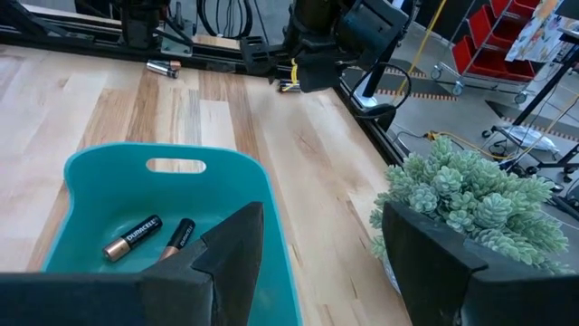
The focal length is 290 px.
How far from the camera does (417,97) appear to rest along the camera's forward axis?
319.2cm

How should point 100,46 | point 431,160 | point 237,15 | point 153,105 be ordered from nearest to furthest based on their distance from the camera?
point 431,160, point 153,105, point 100,46, point 237,15

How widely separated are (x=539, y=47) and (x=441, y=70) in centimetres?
103.3

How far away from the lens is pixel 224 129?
0.409 metres

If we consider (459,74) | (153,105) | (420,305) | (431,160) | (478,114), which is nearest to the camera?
(420,305)

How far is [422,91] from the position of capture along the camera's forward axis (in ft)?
11.117

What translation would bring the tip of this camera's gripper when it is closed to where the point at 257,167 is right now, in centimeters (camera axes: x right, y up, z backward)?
(-4.1, 1.6, -13.7)

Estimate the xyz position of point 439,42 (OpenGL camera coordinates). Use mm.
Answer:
(2050, 1722, -4107)

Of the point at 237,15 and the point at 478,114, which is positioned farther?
the point at 478,114

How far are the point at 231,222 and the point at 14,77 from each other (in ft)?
1.536

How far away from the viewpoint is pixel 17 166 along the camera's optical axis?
28.0 centimetres

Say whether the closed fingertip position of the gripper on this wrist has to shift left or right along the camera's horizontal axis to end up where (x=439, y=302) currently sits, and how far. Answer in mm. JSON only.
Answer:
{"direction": "right", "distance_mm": 24}

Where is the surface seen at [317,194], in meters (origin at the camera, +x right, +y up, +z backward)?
(0.029, -0.037, -0.360)

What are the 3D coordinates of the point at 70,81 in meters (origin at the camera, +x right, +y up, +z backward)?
(-0.309, 0.113, -0.400)

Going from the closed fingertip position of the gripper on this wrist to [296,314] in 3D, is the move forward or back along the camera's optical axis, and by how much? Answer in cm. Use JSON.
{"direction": "forward", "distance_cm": 5.2}

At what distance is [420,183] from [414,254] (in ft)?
0.607

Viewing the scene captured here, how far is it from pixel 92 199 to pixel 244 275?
20.1 cm

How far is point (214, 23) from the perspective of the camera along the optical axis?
53.15 inches

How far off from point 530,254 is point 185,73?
508mm

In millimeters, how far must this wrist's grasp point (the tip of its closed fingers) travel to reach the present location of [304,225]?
212

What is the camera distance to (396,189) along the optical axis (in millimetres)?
250

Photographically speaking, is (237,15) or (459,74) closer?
(237,15)

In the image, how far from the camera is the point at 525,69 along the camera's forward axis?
11.974ft

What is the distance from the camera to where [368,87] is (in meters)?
2.619

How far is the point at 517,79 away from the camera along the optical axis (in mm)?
3639

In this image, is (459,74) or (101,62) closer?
(101,62)

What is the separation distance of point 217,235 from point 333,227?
0.261 m
